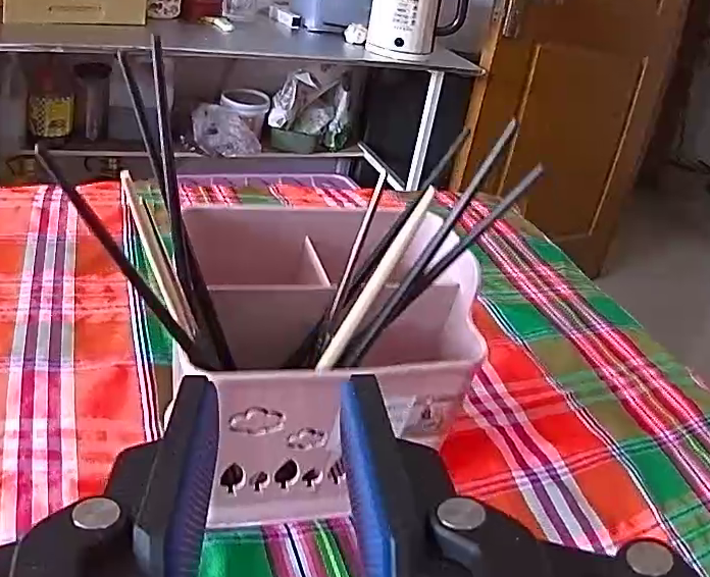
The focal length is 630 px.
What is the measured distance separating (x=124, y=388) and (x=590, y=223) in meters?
1.838

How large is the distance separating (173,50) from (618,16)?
1.190 metres

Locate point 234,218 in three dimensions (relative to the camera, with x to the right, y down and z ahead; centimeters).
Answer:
(-6.2, -3.6, 31.8)

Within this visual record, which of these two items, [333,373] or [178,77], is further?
[178,77]

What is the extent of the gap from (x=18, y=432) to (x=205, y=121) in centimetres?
128.9

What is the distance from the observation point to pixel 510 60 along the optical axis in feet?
4.551

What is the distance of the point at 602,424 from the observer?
432 millimetres

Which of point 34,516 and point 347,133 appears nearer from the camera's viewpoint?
point 34,516

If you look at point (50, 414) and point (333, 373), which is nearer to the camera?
point (333, 373)

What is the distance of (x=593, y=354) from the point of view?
51.3 centimetres

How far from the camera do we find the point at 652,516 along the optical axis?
363 millimetres

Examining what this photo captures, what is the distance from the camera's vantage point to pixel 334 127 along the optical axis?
5.325 feet

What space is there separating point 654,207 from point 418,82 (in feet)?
6.986

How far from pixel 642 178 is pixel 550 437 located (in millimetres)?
3180

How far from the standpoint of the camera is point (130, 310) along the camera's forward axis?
0.438m

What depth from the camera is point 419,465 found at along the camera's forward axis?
0.096 meters

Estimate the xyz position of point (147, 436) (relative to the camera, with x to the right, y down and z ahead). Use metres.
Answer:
(-0.121, 0.090, 0.351)

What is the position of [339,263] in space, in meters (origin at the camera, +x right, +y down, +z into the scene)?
(-0.009, -0.014, 0.349)

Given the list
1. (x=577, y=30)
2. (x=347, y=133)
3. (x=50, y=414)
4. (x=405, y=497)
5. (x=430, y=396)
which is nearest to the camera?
(x=405, y=497)

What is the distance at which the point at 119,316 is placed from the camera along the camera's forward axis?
0.431 m

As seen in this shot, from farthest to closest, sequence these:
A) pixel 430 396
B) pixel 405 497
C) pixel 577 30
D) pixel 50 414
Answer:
pixel 577 30
pixel 50 414
pixel 430 396
pixel 405 497

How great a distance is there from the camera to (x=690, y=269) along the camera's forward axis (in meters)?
2.474

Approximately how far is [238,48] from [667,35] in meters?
1.355
